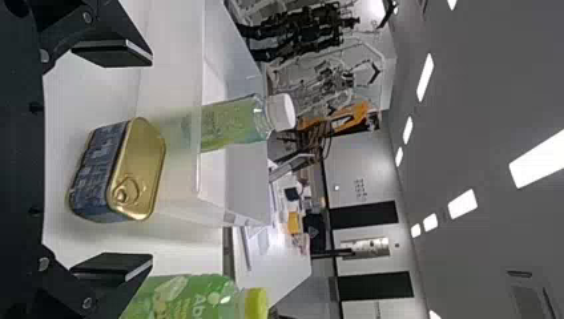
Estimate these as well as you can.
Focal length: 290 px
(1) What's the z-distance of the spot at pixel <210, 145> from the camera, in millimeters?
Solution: 320
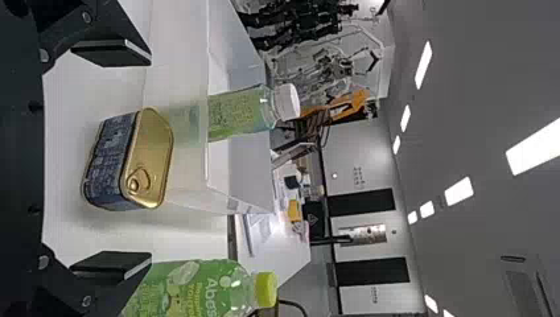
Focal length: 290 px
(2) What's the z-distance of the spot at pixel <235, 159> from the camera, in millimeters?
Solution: 540
